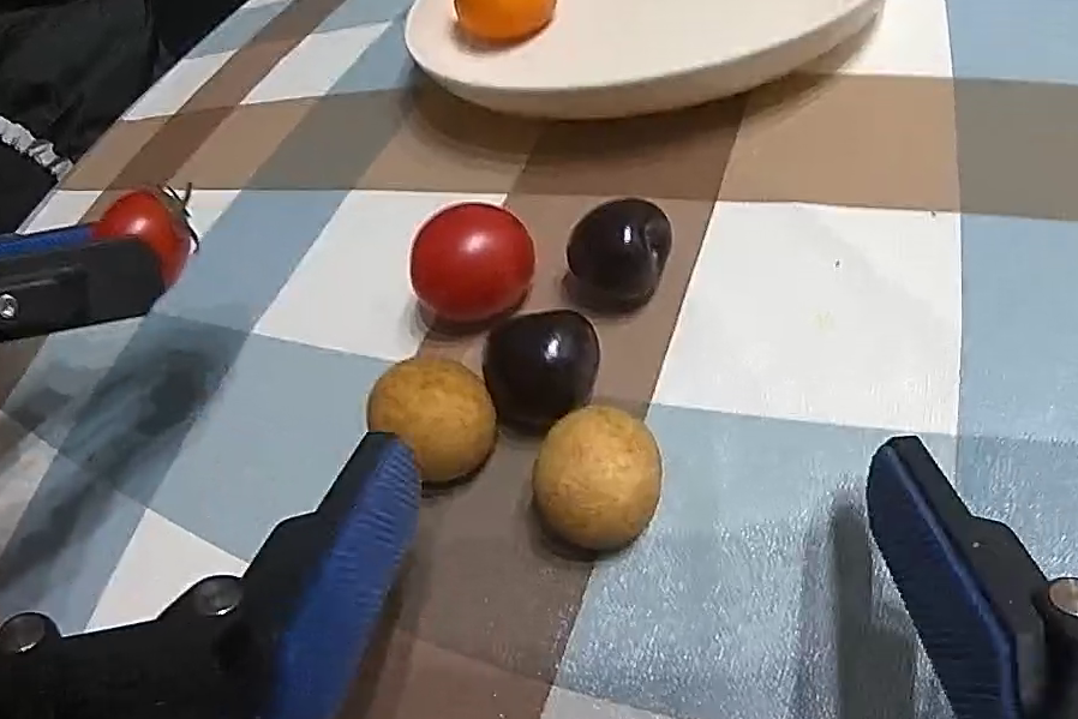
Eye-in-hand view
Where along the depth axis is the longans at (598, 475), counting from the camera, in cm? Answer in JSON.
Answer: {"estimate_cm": 12.6}
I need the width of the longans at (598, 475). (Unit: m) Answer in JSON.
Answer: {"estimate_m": 0.024}
